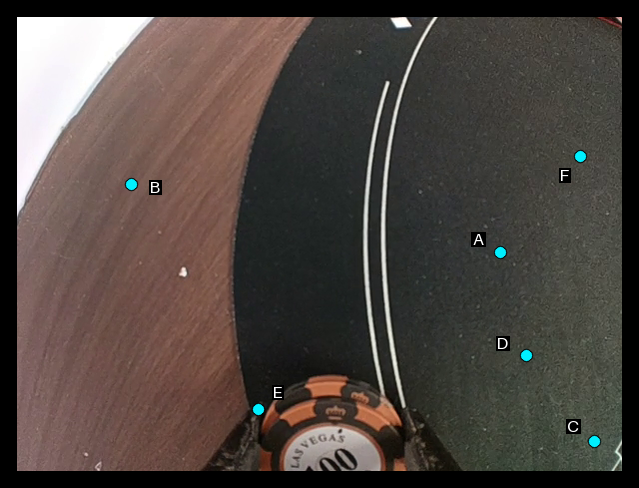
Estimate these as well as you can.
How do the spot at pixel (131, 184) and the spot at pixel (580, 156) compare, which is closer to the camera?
The spot at pixel (580, 156).

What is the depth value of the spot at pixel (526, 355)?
0.089 metres.

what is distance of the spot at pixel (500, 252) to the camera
0.097 metres.

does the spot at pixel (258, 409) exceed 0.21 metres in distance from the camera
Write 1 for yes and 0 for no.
0

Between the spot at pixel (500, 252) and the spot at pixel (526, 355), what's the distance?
0.035 metres.

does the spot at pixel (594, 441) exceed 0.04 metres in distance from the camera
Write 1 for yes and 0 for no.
1

